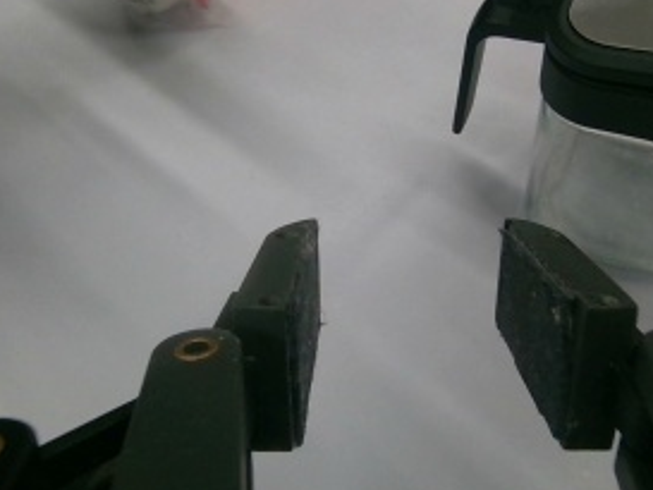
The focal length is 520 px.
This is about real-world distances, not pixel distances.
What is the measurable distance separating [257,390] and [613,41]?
11.0 centimetres

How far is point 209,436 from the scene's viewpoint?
0.056 meters

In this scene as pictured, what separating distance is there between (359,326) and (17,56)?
0.932ft

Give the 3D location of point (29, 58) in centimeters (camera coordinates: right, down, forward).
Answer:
(-17.8, -11.3, 32.6)

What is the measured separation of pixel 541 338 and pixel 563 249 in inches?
0.63

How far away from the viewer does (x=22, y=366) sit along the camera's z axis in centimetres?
21.3

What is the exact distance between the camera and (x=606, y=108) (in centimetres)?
12.2

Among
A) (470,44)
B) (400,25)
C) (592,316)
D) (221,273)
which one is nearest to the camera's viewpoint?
(592,316)

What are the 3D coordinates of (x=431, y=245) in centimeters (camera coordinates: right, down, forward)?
(4.1, 0.0, 19.9)

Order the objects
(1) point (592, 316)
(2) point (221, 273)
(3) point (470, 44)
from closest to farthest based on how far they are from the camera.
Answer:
1. (1) point (592, 316)
2. (3) point (470, 44)
3. (2) point (221, 273)

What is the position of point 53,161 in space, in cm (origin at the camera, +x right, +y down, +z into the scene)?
(-13.6, -4.2, 27.2)

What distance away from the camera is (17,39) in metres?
0.340

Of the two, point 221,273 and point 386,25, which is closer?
point 221,273

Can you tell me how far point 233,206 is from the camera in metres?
0.231

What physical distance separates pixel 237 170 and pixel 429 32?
0.123 meters

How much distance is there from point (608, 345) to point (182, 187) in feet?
0.679

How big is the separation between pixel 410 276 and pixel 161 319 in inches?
3.87

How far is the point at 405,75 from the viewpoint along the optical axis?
0.252m

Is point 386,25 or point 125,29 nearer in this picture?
point 386,25

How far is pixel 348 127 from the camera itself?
0.241 m

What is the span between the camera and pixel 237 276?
211 mm

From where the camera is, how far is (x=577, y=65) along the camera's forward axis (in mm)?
118

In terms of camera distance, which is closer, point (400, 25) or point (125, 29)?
point (400, 25)
